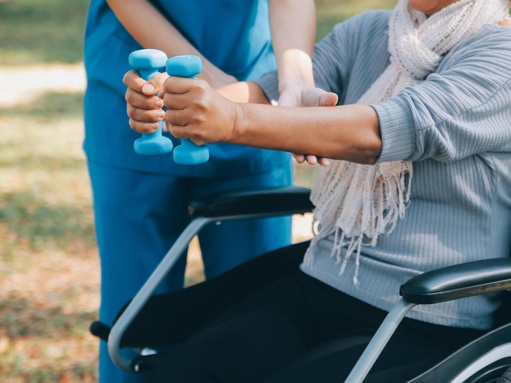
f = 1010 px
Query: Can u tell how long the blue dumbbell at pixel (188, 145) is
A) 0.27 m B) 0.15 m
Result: B
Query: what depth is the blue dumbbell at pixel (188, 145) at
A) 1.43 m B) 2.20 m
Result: A
